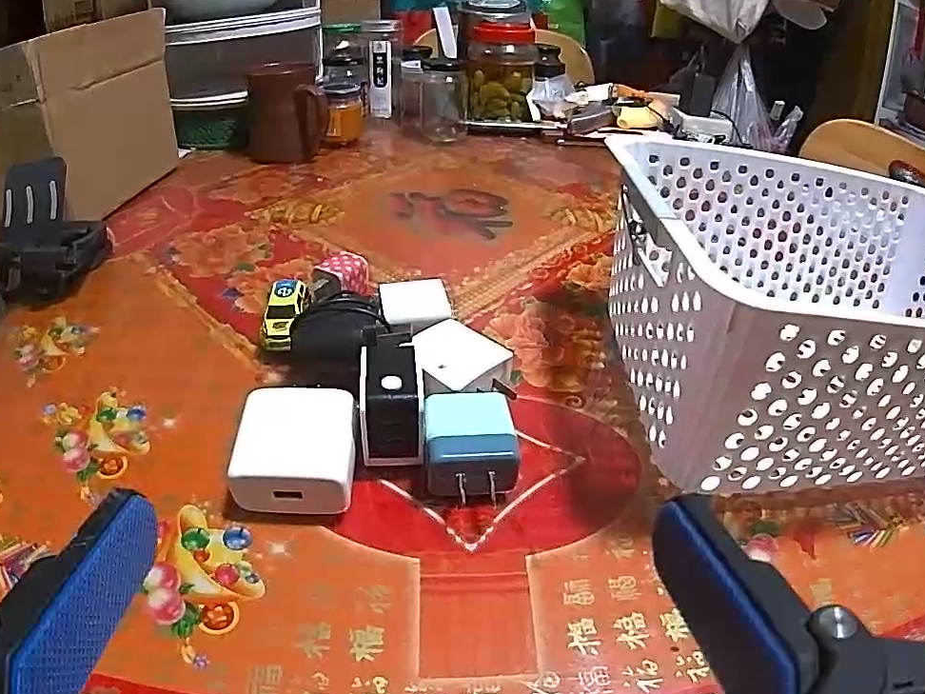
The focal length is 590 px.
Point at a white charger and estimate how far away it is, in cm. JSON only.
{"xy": [292, 450], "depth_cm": 26.7}
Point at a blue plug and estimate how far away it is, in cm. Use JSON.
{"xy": [471, 457], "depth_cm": 26.7}
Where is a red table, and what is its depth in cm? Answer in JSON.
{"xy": [468, 640], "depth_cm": 22.3}
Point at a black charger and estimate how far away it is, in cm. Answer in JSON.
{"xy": [391, 402], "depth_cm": 27.4}
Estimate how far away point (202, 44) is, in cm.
71.4
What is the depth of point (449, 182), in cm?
65.7
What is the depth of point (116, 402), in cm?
34.5
